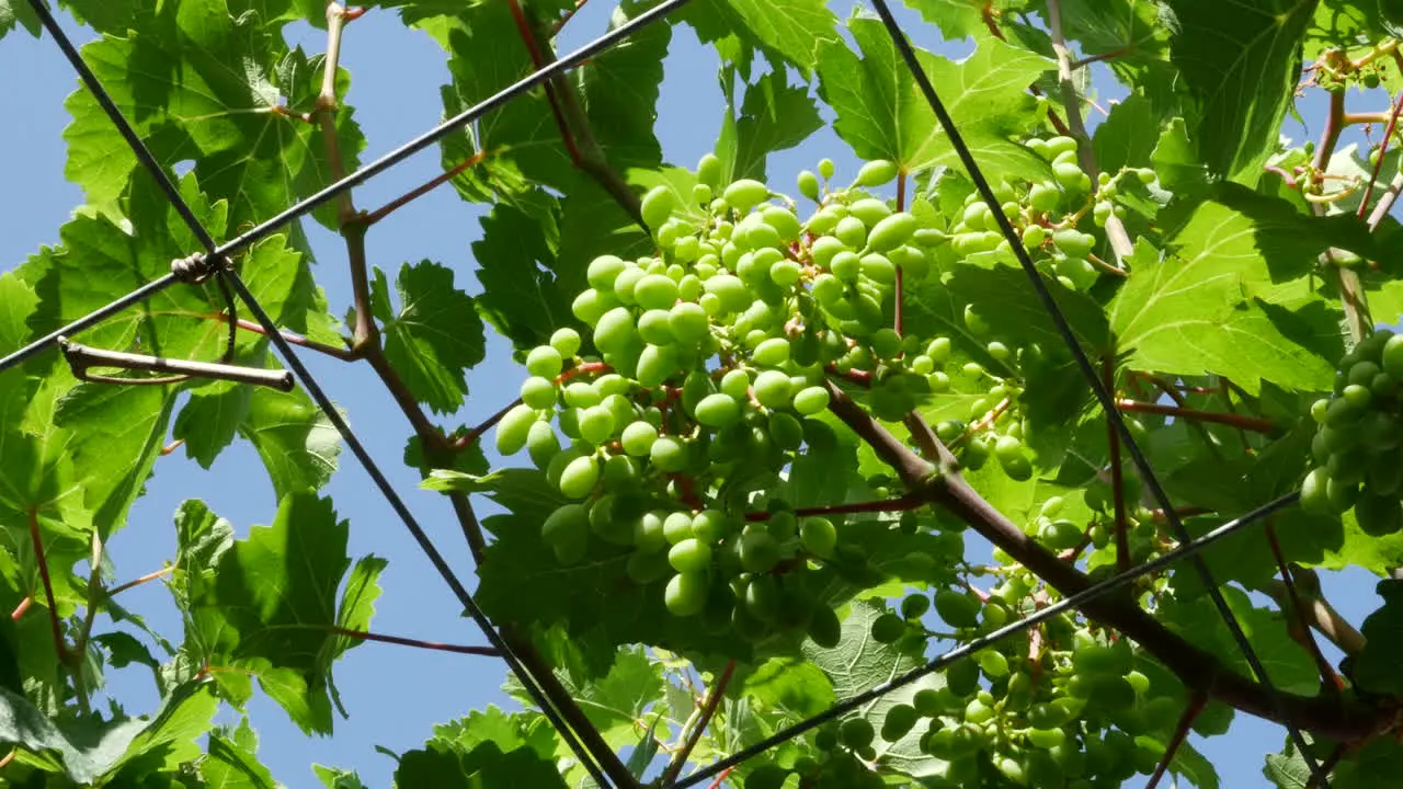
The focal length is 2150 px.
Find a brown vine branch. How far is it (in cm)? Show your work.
Location: (1110, 607)
Endpoints: (832, 409), (1362, 738)
Span in the image = √((1362 − 832)² + (738 − 409)²) = 624 px
Physical span ≈ 22.6 cm
Depth = focal length × physical span ÷ span in the image = 2150 × 22.6 ÷ 624 = 77.9 cm
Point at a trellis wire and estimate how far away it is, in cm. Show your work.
Location: (995, 638)
Endpoints: (675, 784), (1298, 498)
Span in the image = √((1298 − 675)² + (784 − 498)²) = 686 px
Physical span ≈ 23.6 cm
Depth = focal length × physical span ÷ span in the image = 2150 × 23.6 ÷ 686 = 74.0 cm
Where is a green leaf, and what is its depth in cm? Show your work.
Location: (209, 110)
Endpoints: (75, 93), (364, 144)
Span in the image = √((364 − 75)² + (144 − 93)²) = 293 px
Physical span ≈ 13.5 cm
Depth = focal length × physical span ÷ span in the image = 2150 × 13.5 ÷ 293 = 99.1 cm
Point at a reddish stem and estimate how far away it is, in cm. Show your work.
Location: (1116, 478)
Endpoints: (1107, 357), (1124, 570)
Span in the image = √((1124 − 1107)² + (570 − 357)²) = 214 px
Physical span ≈ 7.7 cm
Depth = focal length × physical span ÷ span in the image = 2150 × 7.7 ÷ 214 = 77.4 cm
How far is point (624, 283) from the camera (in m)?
0.745
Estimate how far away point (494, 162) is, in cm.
99.1
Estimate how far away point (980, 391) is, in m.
0.858
